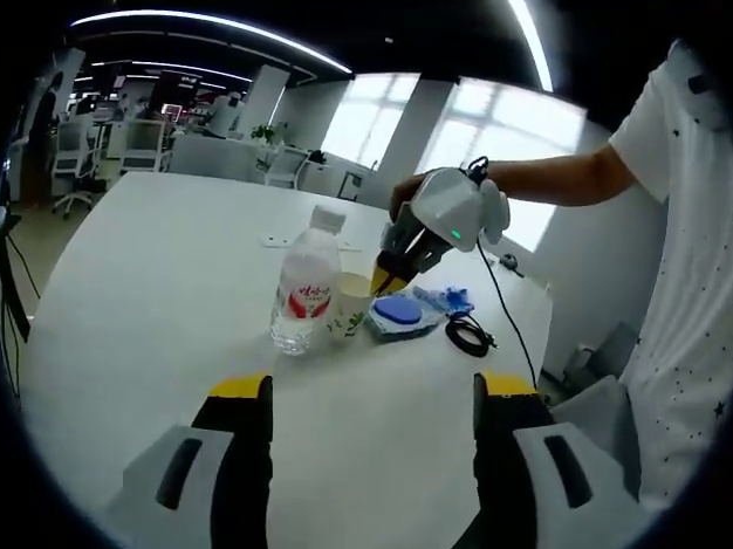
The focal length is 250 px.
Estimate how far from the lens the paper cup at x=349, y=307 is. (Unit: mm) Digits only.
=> 302
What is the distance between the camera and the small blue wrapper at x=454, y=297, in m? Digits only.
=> 0.598
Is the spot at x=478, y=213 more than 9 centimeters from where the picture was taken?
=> yes
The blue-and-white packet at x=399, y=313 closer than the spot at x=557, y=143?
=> yes
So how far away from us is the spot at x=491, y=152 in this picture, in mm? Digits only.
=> 2278
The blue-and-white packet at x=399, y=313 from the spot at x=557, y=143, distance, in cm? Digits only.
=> 273.1
